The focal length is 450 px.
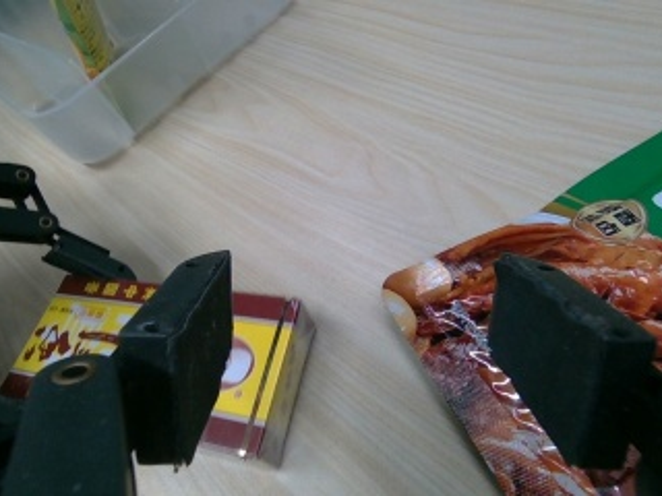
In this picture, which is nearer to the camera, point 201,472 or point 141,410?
point 141,410

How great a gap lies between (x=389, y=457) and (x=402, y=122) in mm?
171

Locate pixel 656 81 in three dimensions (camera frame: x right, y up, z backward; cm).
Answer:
(16.0, 8.2, -22.4)

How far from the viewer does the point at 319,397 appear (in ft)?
0.569

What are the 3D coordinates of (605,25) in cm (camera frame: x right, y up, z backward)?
(15.4, 12.5, -25.6)

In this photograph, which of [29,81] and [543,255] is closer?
[543,255]

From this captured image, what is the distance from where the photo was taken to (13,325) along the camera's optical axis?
233 millimetres

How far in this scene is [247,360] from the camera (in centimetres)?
16.3

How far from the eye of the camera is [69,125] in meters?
0.256

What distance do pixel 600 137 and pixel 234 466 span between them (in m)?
0.215

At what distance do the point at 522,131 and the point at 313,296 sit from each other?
13.3cm

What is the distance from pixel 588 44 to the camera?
25.0 centimetres

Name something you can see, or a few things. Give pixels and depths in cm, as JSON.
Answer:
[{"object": "box", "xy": [261, 352], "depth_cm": 16.4}, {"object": "glossy red snack packet", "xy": [460, 300], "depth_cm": 17.4}]

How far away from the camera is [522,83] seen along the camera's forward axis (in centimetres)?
24.5

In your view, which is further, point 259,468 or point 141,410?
point 259,468

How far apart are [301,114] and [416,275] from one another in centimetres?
14.0

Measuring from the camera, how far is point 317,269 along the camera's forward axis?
0.207m

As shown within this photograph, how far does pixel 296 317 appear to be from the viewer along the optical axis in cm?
17.1
